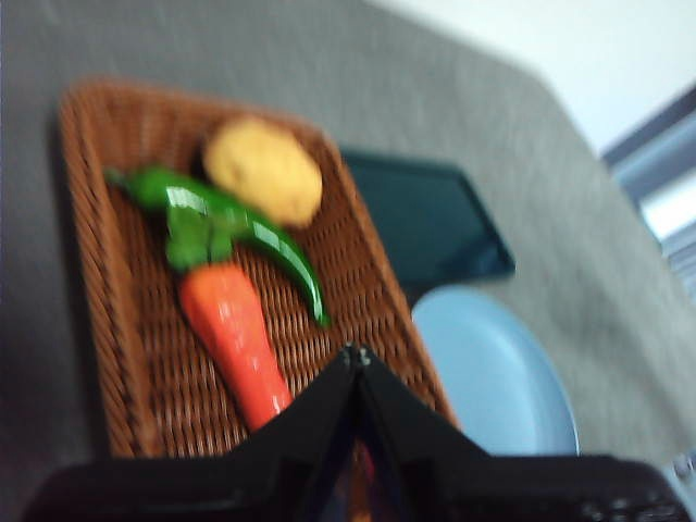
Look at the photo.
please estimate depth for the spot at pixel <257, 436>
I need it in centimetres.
8.5 centimetres
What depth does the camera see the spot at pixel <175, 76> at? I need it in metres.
0.449 metres
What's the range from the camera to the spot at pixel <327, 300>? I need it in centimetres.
36.4 centimetres
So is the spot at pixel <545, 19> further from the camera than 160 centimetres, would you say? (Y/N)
N
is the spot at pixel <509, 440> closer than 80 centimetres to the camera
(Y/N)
Y
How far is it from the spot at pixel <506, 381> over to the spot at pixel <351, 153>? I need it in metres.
0.278 metres
